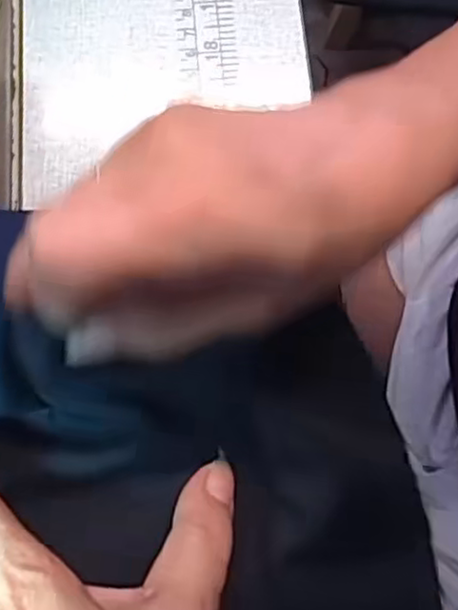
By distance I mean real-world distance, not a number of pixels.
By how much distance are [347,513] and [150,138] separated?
0.482 feet

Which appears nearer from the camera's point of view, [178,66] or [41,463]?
[41,463]

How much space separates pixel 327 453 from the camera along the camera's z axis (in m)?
0.244

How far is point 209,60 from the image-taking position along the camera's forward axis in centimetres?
27.5

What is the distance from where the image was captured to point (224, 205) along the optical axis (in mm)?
165

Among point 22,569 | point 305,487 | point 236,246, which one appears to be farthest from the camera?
point 305,487

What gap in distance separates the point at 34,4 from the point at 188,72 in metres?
0.078

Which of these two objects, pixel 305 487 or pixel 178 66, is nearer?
pixel 305 487

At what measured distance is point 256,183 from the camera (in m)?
0.170

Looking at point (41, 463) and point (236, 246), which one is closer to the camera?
point (236, 246)

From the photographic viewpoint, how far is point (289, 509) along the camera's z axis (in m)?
0.237

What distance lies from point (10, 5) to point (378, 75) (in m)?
0.166

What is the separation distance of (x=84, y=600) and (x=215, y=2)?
0.232 metres

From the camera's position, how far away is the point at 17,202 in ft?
0.865

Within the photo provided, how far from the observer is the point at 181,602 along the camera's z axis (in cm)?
21.5

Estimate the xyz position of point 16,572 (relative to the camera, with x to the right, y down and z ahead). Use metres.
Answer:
(-0.063, 0.075, 0.206)

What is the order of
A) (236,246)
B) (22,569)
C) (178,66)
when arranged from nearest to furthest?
(236,246) → (22,569) → (178,66)

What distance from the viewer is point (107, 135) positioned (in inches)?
10.60

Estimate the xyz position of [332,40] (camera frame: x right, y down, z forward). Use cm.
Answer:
(16.9, -43.2, 103.8)

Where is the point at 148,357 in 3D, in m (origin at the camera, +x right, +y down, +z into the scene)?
(-0.024, 0.013, 0.195)

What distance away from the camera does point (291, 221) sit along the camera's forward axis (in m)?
0.175

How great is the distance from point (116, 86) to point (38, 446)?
14.7 cm
